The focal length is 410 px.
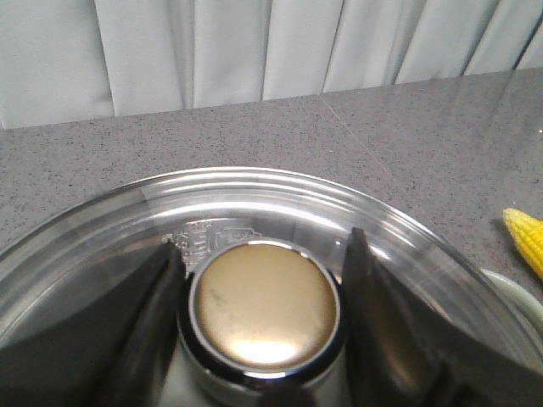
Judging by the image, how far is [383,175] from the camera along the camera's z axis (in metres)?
0.468

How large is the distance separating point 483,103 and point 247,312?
63.2 cm

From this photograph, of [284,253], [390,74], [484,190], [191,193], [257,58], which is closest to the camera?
[284,253]

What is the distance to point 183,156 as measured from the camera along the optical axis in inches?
17.95

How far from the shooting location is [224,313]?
0.101m

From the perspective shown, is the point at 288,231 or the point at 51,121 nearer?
the point at 288,231

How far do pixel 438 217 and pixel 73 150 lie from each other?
386 mm

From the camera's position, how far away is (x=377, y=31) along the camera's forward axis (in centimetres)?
56.5

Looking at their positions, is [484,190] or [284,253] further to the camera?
[484,190]

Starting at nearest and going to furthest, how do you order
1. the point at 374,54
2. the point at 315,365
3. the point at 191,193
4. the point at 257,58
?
the point at 315,365
the point at 191,193
the point at 257,58
the point at 374,54

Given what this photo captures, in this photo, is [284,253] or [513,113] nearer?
[284,253]

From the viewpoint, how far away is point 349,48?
0.565 metres

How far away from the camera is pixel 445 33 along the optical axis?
24.08 inches

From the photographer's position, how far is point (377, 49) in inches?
23.08

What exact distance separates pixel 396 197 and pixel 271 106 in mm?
211

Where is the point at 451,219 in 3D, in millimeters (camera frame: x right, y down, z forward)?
(183, 35, 426)

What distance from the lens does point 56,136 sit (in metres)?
0.459

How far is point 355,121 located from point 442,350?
1.627 ft

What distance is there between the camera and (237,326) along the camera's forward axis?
0.098 meters

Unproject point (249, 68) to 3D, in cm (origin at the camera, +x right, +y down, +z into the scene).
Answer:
(-3.0, -14.9, 53.5)

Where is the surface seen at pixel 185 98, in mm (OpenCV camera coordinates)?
(-109, -108, 522)

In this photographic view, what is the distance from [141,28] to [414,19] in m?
0.365

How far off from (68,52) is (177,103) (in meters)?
0.133
